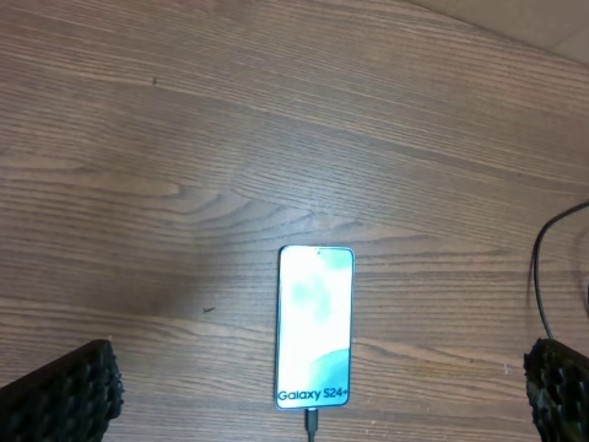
Q1. What's the distance to the phone at (315, 268) from the camera position? [cm] No need to be exact.
A1. ~39 cm.

